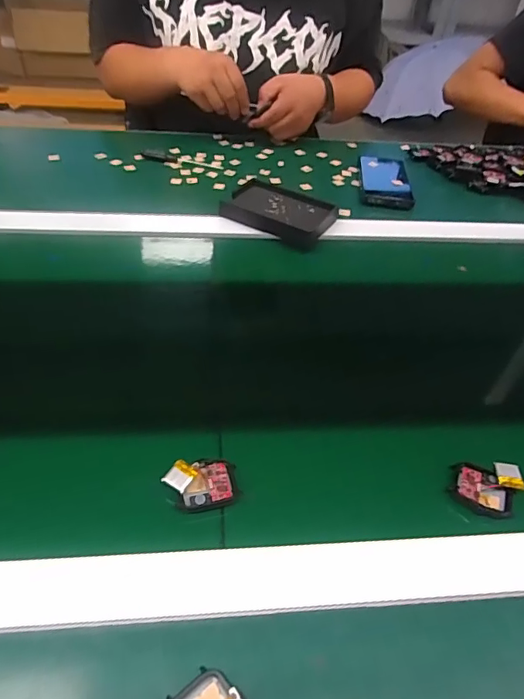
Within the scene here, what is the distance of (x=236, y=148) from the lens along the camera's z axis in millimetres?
833

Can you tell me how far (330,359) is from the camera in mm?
748

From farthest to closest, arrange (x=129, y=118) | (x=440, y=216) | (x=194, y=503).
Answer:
(x=129, y=118) → (x=440, y=216) → (x=194, y=503)

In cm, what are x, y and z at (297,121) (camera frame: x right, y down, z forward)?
(6.0, -38.7, 81.1)

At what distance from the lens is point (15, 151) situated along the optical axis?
2.423 ft

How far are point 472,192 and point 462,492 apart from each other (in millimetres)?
566

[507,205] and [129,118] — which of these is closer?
[507,205]

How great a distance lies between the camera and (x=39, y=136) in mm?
789

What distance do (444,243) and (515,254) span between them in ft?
0.29

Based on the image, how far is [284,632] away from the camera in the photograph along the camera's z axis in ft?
1.67

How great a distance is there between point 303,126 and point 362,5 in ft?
0.95

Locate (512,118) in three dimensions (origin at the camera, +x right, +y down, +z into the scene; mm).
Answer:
(569, -525, 1083)

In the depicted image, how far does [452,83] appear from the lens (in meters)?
1.13

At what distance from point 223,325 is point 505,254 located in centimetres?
41.2

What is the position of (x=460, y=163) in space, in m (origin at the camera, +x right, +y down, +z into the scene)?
(0.334, -0.313, 0.801)

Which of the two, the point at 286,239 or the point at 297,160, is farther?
the point at 297,160

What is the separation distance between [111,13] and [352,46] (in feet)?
1.49

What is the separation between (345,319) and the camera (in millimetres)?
740

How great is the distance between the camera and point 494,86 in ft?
3.52

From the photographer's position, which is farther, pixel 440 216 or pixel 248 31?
pixel 248 31

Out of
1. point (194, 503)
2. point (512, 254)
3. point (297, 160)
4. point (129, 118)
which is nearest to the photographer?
point (194, 503)

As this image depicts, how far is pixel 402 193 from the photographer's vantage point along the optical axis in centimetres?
71.2

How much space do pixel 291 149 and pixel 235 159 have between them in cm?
11.6
